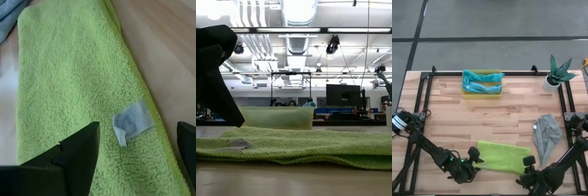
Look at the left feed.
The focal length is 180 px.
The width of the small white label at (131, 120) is 2.7 cm.
